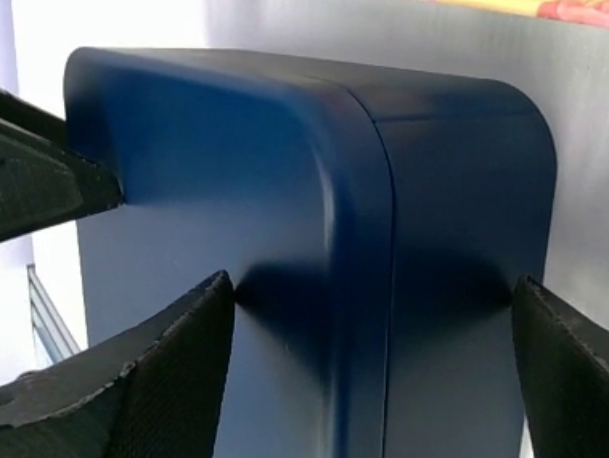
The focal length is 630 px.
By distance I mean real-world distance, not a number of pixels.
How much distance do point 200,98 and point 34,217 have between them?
0.089m

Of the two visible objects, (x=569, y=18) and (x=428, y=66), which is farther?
(x=428, y=66)

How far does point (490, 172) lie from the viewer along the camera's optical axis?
12.9 centimetres

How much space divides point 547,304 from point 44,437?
91mm

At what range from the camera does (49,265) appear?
2.168ft

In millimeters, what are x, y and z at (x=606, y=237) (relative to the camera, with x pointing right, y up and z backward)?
(68, -2, -135)

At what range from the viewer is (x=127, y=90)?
7.50 inches

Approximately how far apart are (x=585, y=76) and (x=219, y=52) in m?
0.123

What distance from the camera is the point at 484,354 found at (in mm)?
142

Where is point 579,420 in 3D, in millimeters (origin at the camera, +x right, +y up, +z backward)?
(43, -30, -95)

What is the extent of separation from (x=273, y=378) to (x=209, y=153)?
5.4 cm

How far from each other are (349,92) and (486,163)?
3.2 cm

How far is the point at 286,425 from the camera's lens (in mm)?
137

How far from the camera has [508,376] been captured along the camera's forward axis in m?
0.152

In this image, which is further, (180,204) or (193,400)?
(180,204)

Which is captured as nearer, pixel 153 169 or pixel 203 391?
pixel 203 391

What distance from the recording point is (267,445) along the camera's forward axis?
147 millimetres

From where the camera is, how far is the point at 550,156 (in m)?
0.141

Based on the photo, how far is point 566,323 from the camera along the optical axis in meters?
0.108

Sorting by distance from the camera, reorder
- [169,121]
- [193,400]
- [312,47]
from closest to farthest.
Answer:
[193,400] < [169,121] < [312,47]

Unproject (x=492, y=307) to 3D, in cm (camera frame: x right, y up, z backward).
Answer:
(4.3, -1.8, -13.9)

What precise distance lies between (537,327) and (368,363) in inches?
1.36

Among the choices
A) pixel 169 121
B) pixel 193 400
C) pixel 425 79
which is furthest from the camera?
pixel 169 121
